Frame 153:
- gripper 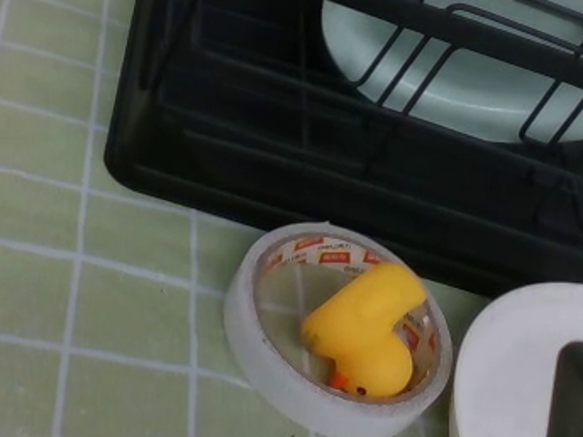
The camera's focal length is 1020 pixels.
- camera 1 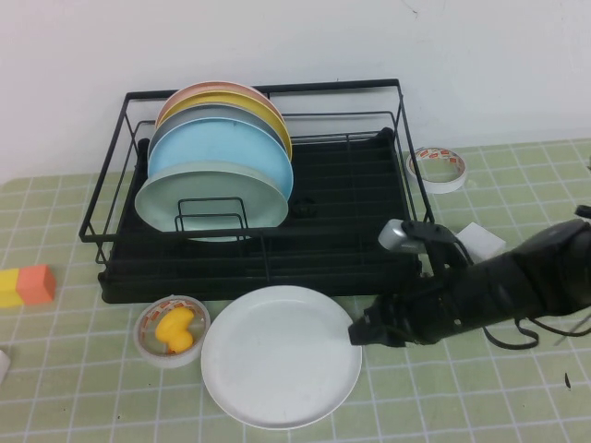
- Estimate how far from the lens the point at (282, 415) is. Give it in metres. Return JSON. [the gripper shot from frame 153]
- {"value_m": 0.413}
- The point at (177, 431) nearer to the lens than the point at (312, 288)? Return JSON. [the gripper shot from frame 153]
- {"value": true}
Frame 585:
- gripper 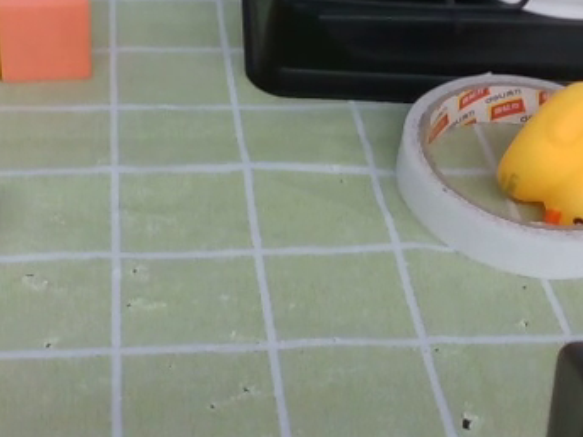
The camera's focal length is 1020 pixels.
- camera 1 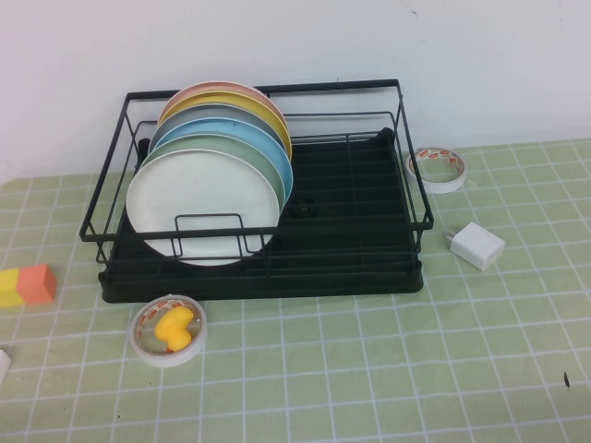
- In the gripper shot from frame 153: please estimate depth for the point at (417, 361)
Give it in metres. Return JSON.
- {"value_m": 0.436}
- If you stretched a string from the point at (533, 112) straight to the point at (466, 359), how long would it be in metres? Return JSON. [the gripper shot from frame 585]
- {"value_m": 0.135}
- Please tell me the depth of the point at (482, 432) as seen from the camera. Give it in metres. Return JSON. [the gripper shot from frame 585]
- {"value_m": 0.325}
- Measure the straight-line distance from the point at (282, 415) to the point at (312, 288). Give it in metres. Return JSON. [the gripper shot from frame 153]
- {"value_m": 0.072}
